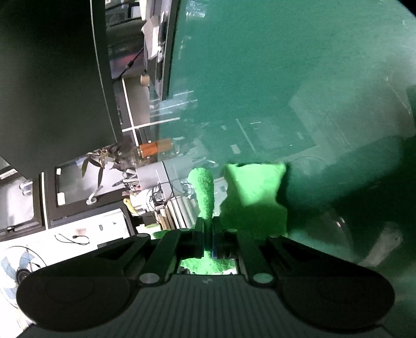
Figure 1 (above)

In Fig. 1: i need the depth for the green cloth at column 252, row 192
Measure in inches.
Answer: Somewhere near 5.3 inches.
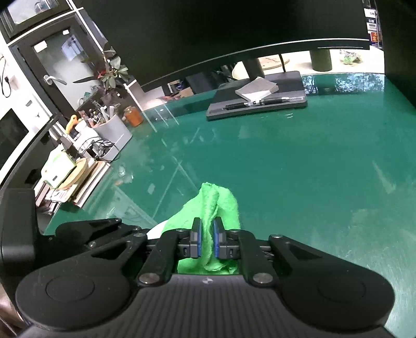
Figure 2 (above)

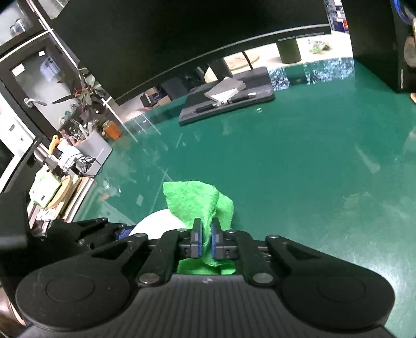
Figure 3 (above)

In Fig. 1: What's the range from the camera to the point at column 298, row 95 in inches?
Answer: Around 4.0 inches.
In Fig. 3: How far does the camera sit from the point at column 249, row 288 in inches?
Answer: Close to 2.0 inches.
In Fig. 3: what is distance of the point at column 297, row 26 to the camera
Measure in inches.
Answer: Around 9.4 inches.
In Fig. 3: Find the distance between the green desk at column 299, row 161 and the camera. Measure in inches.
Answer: It's 9.2 inches away.
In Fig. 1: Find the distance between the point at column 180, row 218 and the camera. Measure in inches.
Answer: Depth: 21.4 inches.
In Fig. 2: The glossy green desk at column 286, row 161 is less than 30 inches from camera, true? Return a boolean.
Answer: true
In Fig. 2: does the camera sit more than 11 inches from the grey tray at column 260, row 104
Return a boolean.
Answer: true
